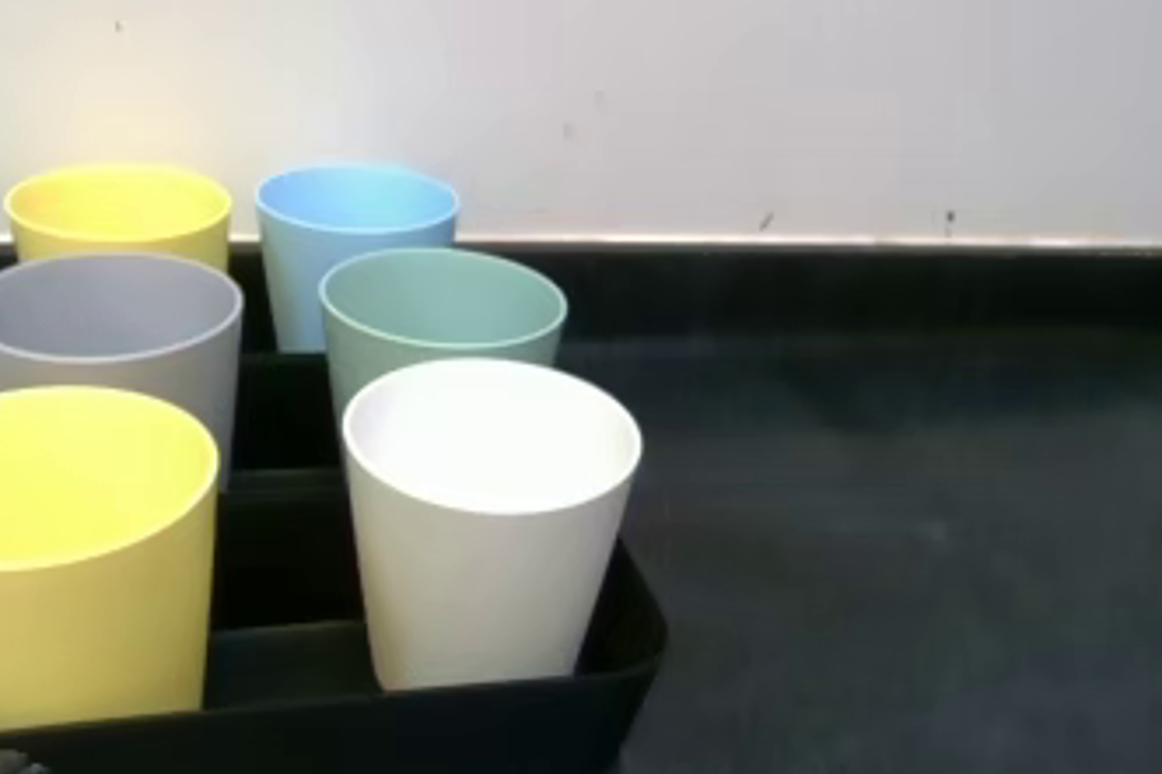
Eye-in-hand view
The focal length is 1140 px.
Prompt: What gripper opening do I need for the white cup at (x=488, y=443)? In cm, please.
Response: 6.4 centimeters

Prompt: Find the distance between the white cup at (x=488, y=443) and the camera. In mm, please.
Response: 324 millimeters

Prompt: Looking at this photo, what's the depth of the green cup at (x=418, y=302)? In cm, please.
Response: 39.0 centimeters

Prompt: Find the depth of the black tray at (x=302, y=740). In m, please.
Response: 0.272 meters

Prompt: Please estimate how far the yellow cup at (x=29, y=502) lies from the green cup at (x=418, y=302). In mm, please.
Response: 150 millimeters

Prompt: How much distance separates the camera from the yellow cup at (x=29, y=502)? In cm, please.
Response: 29.0 centimeters

